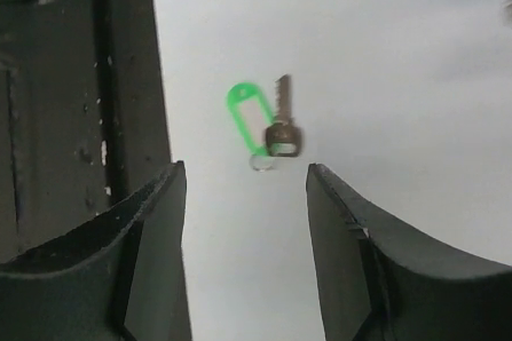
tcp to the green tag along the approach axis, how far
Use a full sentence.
Moving straight along its axis, the tool tip reaches the level of the green tag after 0.107 m.
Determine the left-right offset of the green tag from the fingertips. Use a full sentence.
The lateral shift required before the jaws line up with the green tag is 0.002 m right.
